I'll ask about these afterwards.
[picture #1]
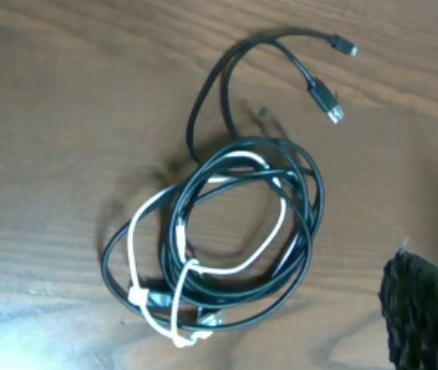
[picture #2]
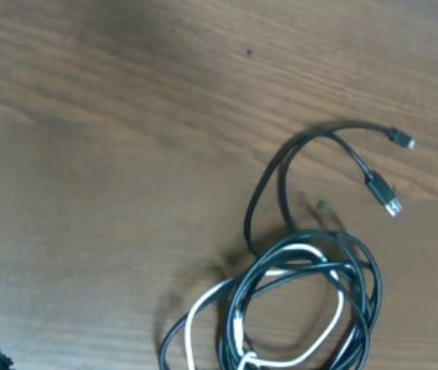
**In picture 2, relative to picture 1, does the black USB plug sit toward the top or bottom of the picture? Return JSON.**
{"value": "bottom"}

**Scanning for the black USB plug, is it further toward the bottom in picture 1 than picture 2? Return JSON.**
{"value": "no"}

